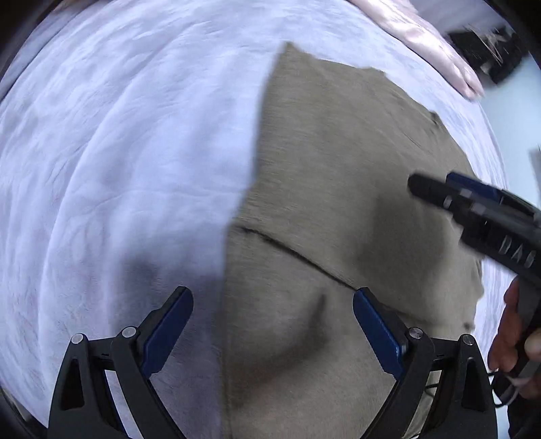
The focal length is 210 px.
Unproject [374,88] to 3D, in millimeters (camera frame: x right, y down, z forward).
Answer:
(138, -194, 210)

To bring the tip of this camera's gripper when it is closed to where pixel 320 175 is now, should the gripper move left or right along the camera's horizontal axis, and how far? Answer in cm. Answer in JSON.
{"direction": "right", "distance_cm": 3.9}

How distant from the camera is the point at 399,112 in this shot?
220mm

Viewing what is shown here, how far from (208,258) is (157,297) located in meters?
0.046

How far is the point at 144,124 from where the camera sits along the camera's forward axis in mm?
132

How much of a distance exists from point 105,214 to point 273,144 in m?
0.141

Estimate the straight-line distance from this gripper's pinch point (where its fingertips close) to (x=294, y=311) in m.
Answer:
0.024

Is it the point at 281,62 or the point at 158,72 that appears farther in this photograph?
the point at 281,62

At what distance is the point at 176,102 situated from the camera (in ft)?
0.465

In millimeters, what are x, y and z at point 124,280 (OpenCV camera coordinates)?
(-103, 34, 115)

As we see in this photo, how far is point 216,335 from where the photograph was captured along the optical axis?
0.124 meters

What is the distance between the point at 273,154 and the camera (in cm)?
15.2

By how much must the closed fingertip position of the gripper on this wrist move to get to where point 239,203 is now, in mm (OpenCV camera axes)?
(-23, -54, 13)

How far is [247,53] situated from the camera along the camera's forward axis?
0.169 meters

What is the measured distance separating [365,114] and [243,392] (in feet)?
0.941

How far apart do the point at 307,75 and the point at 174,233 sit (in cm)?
19.7

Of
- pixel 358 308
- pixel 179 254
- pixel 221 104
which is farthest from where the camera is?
pixel 221 104

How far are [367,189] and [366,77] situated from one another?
0.607 ft

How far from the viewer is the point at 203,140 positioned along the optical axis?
0.143m

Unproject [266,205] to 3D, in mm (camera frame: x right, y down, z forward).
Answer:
(-4, -18, 145)

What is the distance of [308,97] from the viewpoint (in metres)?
0.166

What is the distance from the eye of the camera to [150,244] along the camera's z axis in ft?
0.406

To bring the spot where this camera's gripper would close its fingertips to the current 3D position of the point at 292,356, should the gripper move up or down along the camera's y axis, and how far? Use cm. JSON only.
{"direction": "down", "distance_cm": 5.3}

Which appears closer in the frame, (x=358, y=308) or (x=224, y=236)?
(x=358, y=308)

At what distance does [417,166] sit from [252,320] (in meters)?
0.262

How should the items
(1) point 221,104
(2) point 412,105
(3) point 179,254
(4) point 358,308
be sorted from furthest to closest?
(2) point 412,105
(1) point 221,104
(3) point 179,254
(4) point 358,308
